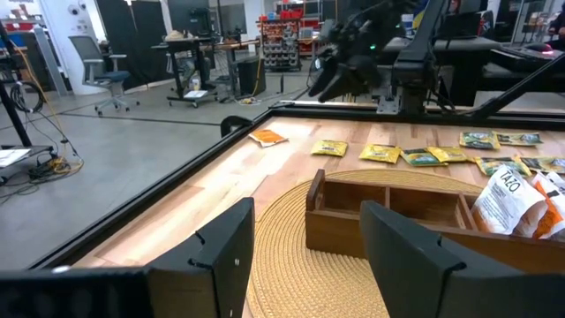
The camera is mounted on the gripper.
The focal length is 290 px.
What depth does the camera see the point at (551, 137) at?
Looks like 550mm.

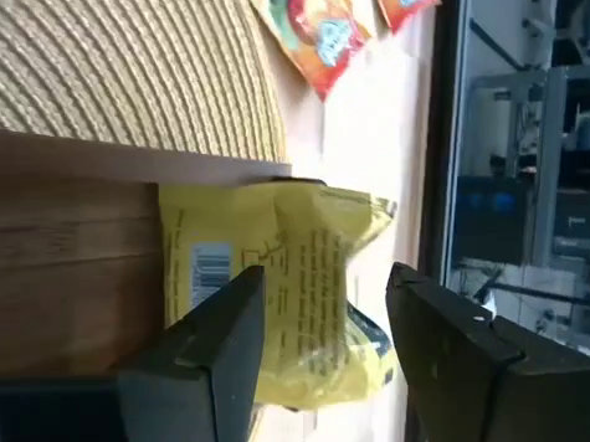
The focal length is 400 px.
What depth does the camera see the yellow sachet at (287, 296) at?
Looks like 114mm.

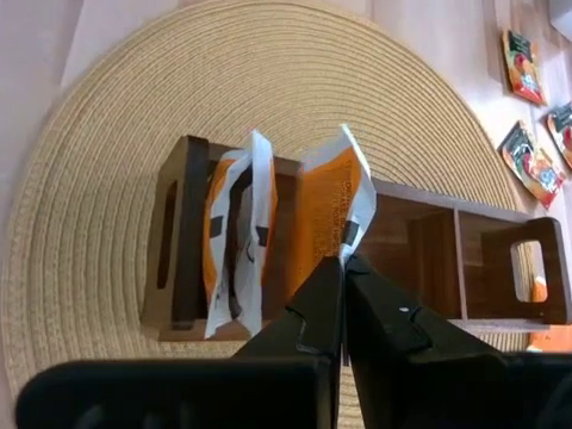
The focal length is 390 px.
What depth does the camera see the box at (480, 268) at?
Looks like 281mm.

